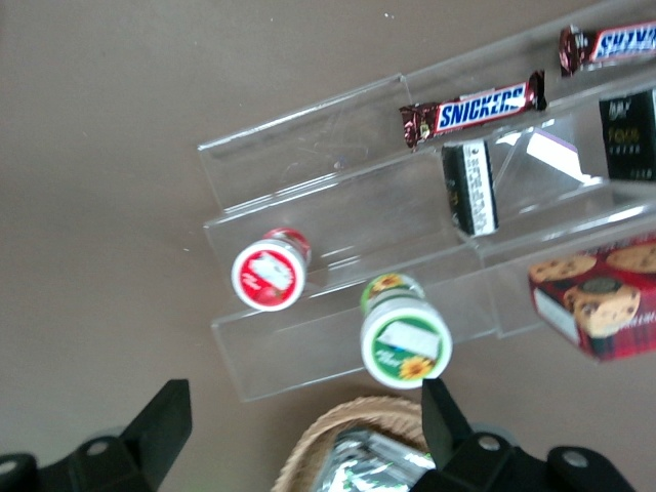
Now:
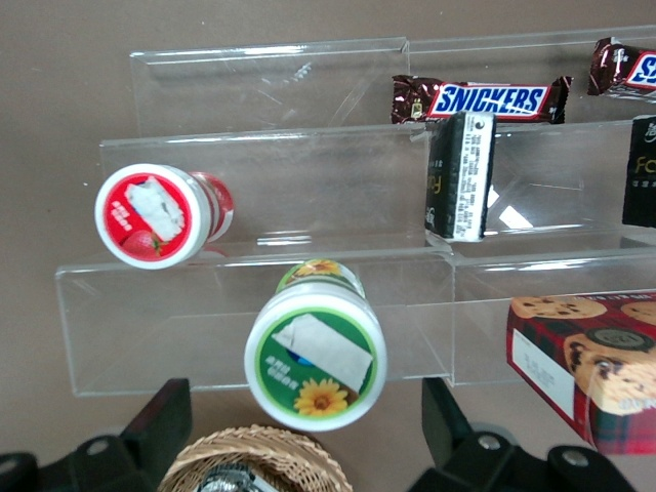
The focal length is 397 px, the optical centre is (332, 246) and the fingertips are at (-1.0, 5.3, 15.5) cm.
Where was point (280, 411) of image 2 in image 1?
[391, 380]
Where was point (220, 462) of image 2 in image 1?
[342, 429]
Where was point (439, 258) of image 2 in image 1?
[468, 251]
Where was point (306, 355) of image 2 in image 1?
[399, 346]
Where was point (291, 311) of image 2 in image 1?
[384, 322]
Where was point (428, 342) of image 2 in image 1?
[477, 310]
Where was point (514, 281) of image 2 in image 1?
[529, 249]
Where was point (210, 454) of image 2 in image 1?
[334, 425]
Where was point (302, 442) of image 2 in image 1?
[398, 402]
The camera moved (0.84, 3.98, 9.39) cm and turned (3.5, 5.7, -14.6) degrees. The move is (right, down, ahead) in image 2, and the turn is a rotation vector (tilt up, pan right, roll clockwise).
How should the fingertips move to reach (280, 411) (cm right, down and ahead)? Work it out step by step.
Match in image 1: (391, 380)
Lens distortion: small
Corrected for the turn = (391, 380) rotated by (-3.5, -5.7, 14.6) degrees = (313, 412)
Shift in x = 313 - 280 = 33 px
Pixels from centre = 313 - 332 = -19 px
Depth = (focal length * move right - pixels from centre * move ahead) / shift = (397 * 0.84 - (-19) * 9.39) / 33 = (333.48 - (-178.41)) / 33 = 511.89 / 33 = 15.5 cm
Right of the camera = (x - centre x) * depth / focal length = (280 - 332) * 15.5 / 397 = -2.0 cm
Down from the camera = (y - centre y) * depth / focal length = (411 - 246) * 15.5 / 397 = 6.4 cm
From the fingertips = (right, down, depth) - fingertips = (-2.0, 6.4, 15.5) - (-1.0, 5.3, 15.5) = (-1.0, 1.1, 0.0) cm
Would closing now pinch that exact spot? maybe
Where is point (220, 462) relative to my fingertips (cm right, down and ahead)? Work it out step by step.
Match in image 1: (342, 429)
Lens distortion: small
Corrected for the turn = (342, 429) rotated by (-3.5, -5.7, 14.6) degrees = (251, 452)
Shift in x = 251 - 220 = 31 px
Pixels from centre = 251 - 332 = -81 px
Depth = (focal length * move right - pixels from centre * move ahead) / shift = (397 * 0.84 - (-81) * 9.39) / 31 = (333.48 - (-760.59)) / 31 = 1094.07 / 31 = 35.3 cm
Right of the camera ≈ -10.0 cm
Down from the camera ≈ 19.5 cm
From the fingertips = (right, down, depth) - fingertips = (-10.0, 19.5, 35.3) - (-1.0, 5.3, 15.5) = (-9.0, 14.2, 19.8) cm
Would closing now pinch that exact spot? no
